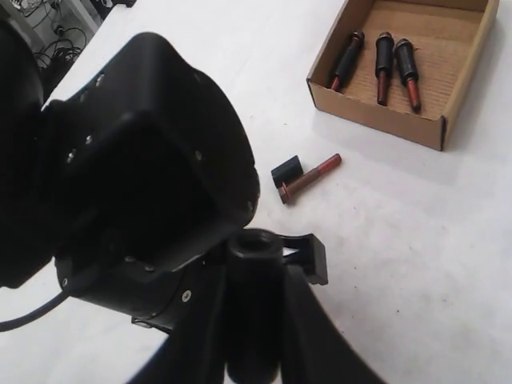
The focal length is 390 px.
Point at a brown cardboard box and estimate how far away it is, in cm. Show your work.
Location: (376, 116)
Edge pixels: (330, 28), (471, 76)
Size in pixels = sqrt((471 - 330)**2 + (76 - 28)**2) = 149 px
Real size ~ 14.2 cm
Distance from the camera = focal length * real size / size in pixels = 390 * 14.2 / 149 = 37.2 cm
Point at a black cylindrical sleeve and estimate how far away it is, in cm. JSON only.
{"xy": [254, 268], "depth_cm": 9.7}
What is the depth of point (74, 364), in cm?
37.6
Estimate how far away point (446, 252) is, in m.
0.294
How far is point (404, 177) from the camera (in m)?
0.335
